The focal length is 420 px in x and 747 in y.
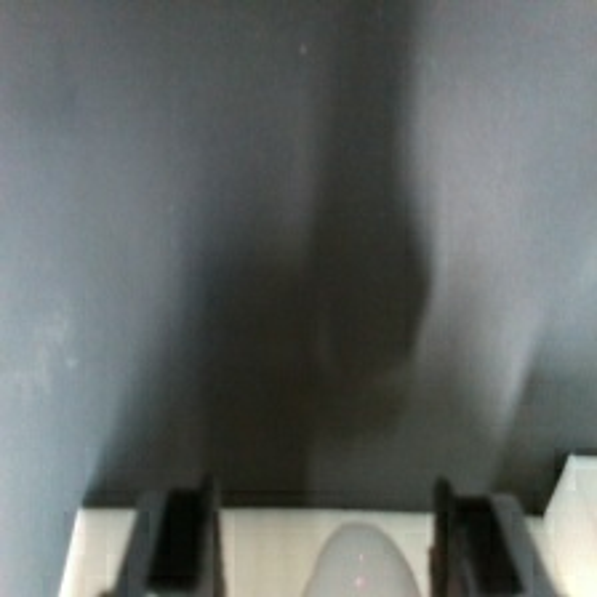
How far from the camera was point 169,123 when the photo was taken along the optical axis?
6.9 cm

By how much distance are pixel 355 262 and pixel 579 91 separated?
4.1 cm

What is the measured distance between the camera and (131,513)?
10.2 centimetres

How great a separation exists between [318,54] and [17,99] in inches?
1.85

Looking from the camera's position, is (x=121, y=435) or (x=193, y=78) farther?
(x=121, y=435)

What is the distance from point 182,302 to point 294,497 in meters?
0.043

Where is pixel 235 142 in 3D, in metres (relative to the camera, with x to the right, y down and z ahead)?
(-0.011, -0.014, 0.071)

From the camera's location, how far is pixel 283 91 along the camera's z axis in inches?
2.68

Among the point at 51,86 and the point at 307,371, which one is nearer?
the point at 51,86

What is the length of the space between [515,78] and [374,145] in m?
0.024

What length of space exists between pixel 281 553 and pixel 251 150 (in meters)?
0.058

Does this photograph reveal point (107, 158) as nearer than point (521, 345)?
Yes

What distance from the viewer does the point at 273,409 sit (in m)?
0.094

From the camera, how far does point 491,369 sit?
9.5 cm

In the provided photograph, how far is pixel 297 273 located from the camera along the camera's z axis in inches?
3.20

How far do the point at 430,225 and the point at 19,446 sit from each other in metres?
0.091

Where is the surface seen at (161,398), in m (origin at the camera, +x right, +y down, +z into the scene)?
(-0.030, 0.013, 0.091)

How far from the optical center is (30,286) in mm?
78

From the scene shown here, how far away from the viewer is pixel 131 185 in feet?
0.237

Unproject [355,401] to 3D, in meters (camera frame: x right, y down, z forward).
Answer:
(0.012, 0.014, 0.095)

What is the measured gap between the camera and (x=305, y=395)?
93 millimetres
